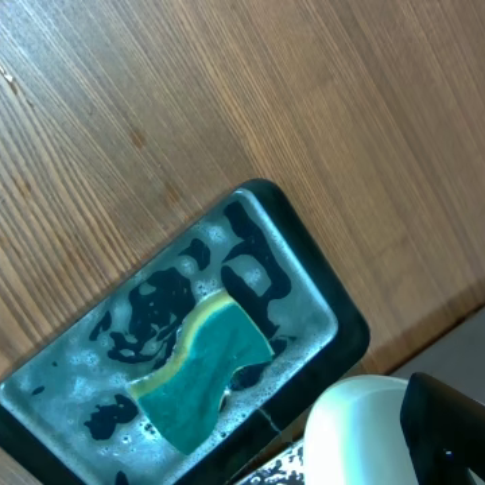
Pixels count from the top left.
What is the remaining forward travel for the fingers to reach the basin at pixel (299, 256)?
26.6cm

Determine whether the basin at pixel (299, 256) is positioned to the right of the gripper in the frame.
Yes

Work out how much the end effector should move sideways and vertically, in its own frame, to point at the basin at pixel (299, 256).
Right 9.9cm / down 10.5cm

